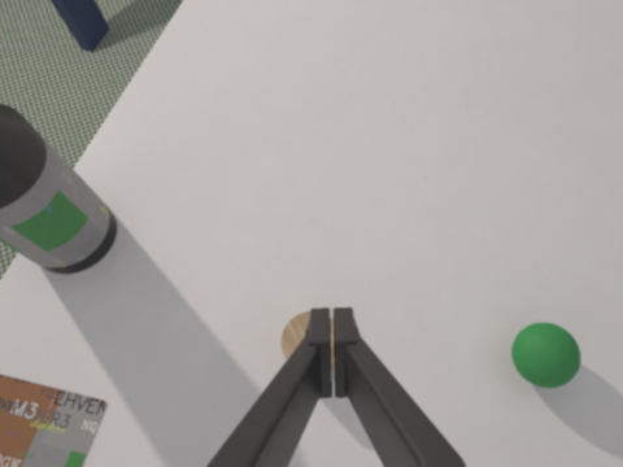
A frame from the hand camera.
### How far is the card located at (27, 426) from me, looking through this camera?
Around 33.0 cm.

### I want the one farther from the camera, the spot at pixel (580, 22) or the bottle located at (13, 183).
The spot at pixel (580, 22).

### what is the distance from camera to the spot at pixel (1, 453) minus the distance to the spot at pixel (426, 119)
Around -9.4 cm.

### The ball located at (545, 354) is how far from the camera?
Around 29.2 cm.

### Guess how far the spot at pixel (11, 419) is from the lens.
Around 33.2 cm.

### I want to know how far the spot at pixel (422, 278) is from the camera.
Around 35.9 cm.

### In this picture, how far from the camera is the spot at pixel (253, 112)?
Around 42.9 cm.

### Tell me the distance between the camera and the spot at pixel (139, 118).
Around 43.2 cm.

